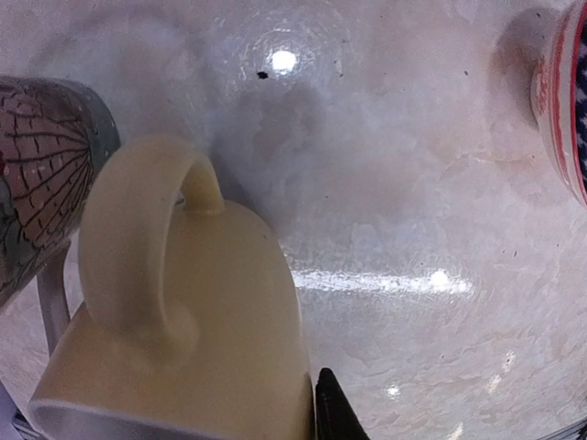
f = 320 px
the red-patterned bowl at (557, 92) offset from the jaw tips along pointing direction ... 37 millimetres.
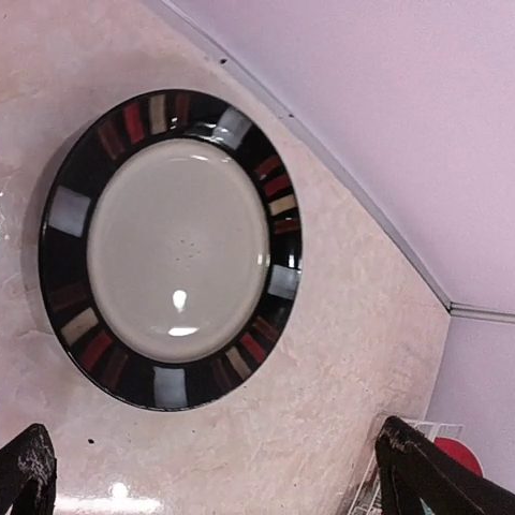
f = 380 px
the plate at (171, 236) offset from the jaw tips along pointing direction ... 184 millimetres.
